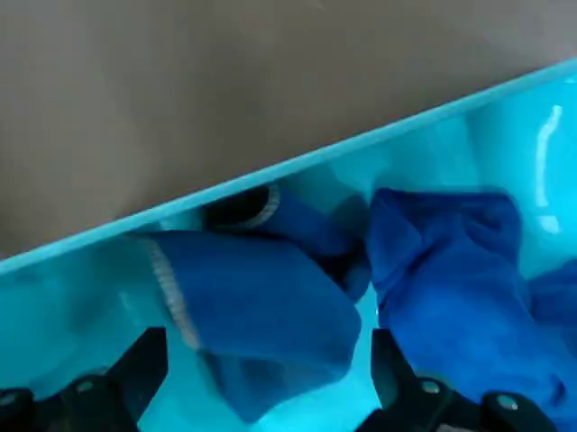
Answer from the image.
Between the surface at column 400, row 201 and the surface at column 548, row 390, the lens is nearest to the surface at column 548, row 390.
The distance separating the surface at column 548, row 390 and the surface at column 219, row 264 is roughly 6.2 in.
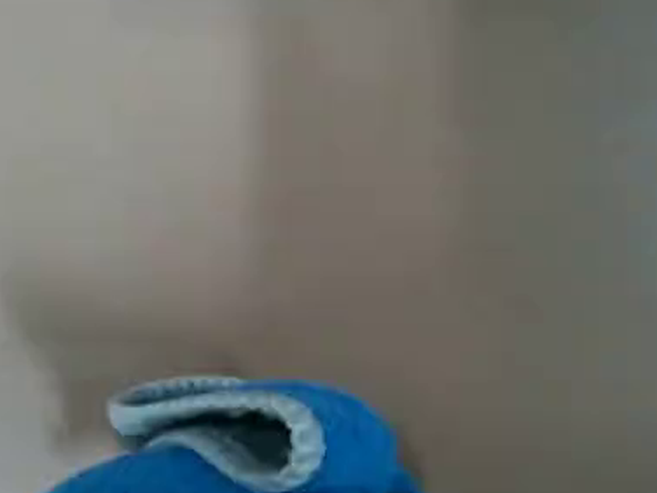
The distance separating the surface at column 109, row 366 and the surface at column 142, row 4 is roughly 3.0 in.
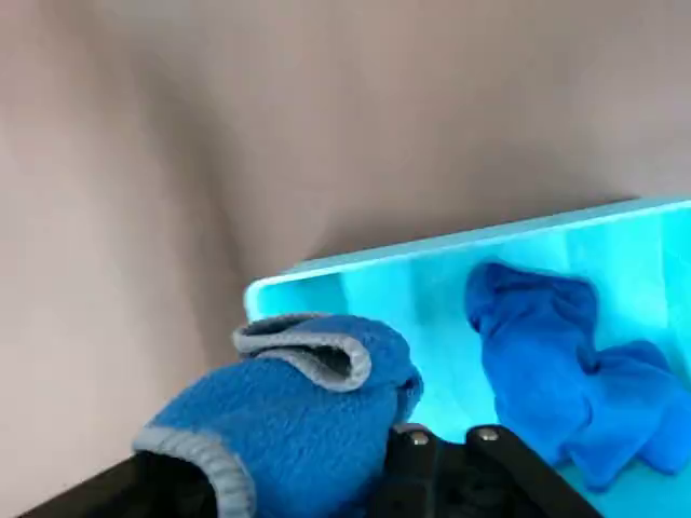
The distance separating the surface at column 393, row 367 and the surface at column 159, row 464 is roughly 2.6 in.
